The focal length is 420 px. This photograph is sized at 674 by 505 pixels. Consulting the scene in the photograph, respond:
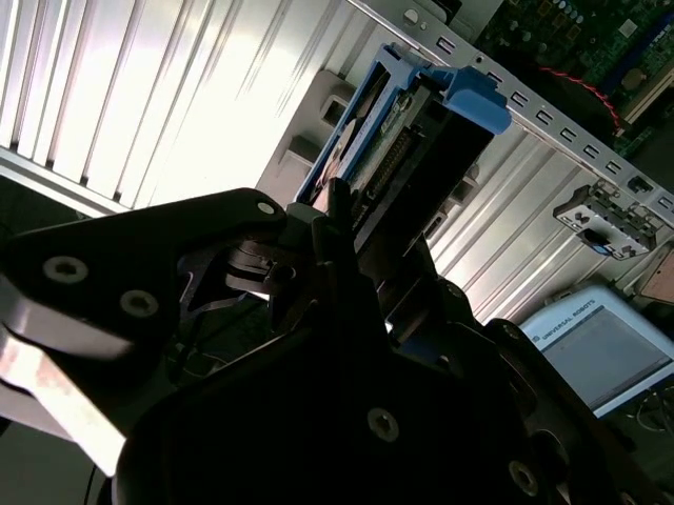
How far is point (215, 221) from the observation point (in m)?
0.10

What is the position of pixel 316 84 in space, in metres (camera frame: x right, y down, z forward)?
(-0.020, -0.170, 0.426)

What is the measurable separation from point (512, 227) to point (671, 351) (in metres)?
0.29

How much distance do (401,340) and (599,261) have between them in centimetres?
51.8

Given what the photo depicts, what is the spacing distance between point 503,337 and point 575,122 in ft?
0.72

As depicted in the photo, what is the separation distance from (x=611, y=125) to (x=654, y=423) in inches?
84.01

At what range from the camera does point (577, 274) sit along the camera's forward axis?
0.54 meters

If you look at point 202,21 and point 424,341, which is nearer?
point 424,341

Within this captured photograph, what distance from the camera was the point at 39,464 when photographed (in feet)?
5.29

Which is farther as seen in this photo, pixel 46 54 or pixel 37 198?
pixel 37 198

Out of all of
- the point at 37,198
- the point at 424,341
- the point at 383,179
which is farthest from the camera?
the point at 37,198

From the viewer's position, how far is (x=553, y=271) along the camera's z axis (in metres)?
0.54

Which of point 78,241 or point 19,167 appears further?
point 19,167

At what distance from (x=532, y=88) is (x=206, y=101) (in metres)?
0.32

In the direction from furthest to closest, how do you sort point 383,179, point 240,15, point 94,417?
point 240,15 > point 383,179 > point 94,417

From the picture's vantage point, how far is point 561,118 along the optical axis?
0.27 m

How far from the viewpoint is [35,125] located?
45.6 centimetres

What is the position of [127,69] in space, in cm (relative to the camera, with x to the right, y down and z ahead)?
(-21.4, -18.6, 42.5)

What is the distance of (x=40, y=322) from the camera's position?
64 millimetres

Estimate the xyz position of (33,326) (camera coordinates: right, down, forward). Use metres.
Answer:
(-0.047, 0.012, 0.064)

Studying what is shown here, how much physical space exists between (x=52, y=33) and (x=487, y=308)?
596 millimetres

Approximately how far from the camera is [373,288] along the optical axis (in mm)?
98

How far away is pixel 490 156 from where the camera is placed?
46.6cm
